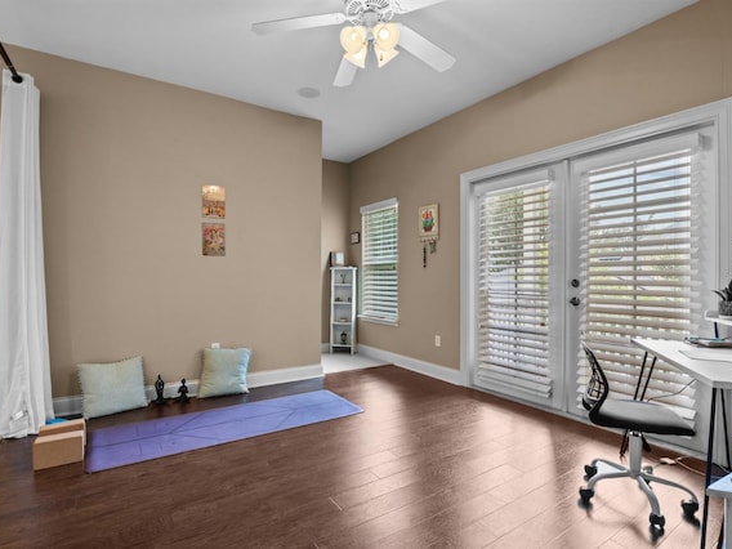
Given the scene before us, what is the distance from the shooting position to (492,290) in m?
3.95

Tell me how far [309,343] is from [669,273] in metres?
3.31

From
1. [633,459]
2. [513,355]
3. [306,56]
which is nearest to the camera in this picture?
[633,459]

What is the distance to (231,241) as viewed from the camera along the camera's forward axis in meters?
3.99

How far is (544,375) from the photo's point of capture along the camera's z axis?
3.48m

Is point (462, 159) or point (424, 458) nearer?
point (424, 458)

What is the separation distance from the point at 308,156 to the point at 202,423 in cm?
293

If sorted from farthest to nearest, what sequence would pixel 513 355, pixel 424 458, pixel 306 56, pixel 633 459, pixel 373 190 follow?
pixel 373 190 > pixel 513 355 > pixel 306 56 > pixel 424 458 > pixel 633 459

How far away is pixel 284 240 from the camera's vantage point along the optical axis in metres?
4.31

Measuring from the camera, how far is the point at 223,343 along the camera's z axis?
13.0 feet

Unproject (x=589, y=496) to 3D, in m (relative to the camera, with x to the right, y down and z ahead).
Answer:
(1.14, 1.14, 2.03)

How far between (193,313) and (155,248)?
71 centimetres

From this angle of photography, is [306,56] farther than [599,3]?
Yes

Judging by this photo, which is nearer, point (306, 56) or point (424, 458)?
point (424, 458)

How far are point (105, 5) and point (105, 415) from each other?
2990 mm

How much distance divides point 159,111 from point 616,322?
4.26 metres

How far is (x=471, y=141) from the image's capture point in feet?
13.4

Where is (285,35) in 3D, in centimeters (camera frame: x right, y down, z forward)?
(-60, -177, 289)

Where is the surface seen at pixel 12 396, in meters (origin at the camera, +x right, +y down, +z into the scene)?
(-2.49, 0.86, 2.73)

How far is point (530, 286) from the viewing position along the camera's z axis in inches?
141

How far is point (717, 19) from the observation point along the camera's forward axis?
97.5 inches

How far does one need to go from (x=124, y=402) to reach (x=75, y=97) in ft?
8.47

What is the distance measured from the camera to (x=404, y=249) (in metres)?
5.05
